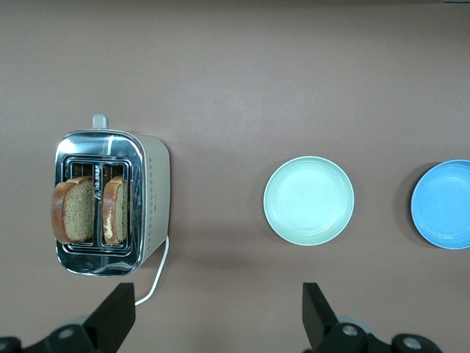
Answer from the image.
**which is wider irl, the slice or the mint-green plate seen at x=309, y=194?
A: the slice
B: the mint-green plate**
B

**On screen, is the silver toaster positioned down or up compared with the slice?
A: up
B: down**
A

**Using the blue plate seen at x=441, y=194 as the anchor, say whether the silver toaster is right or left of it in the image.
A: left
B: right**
A

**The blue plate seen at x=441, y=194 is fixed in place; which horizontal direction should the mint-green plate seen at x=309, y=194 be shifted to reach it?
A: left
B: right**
B

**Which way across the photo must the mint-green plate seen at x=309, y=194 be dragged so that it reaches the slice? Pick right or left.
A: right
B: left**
B

